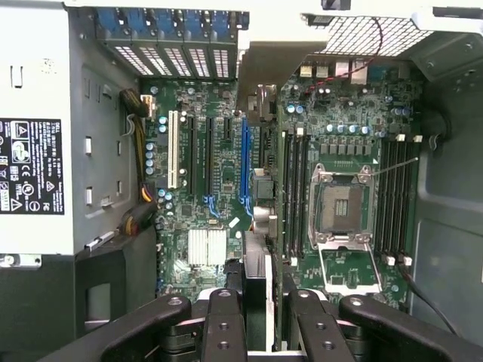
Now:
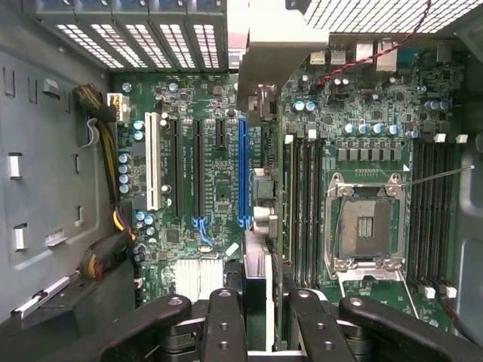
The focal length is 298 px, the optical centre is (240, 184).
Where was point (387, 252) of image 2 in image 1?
[358, 228]
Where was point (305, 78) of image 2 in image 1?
[296, 87]
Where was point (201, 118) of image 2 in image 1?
[213, 116]
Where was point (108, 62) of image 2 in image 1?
[142, 71]
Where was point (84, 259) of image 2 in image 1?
[122, 221]
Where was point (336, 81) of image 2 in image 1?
[320, 91]
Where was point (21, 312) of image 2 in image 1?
[89, 247]
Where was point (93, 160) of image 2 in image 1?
[128, 146]
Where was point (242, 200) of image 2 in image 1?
[243, 183]
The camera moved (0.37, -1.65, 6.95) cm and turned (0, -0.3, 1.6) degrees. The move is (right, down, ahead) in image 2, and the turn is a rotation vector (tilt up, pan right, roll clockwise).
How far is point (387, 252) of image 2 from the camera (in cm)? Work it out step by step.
Match in image 1: (358, 228)
Lens distortion: small
With the camera's turn undone = (358, 228) rotated by (0, 0.3, -1.6) degrees = (361, 225)
Parallax in y = 225 - 252 = -27 px
Pixels from centre = 225 - 184 = 41 px
Depth = (focal length * move down - pixels from centre * move ahead) / parallax = (298 * (-1.65) - 41 * 6.95) / (-27) = (-491.7 - 284.95) / (-27) = -776.65 / (-27) = 28.8 cm
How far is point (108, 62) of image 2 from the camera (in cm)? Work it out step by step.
Match in image 1: (142, 71)
Lens distortion: small
With the camera's turn undone = (142, 71) rotated by (0, 0.3, -1.6) degrees = (141, 74)
Parallax in x = 141 - 108 = 33 px
Pixels from centre = 141 - 240 = -99 px
Depth = (focal length * move right - pixels from centre * move ahead) / parallax = (298 * 0.37 - (-99) * 6.95) / 33 = (110.26 - (-688.05)) / 33 = 798.31 / 33 = 24.2 cm
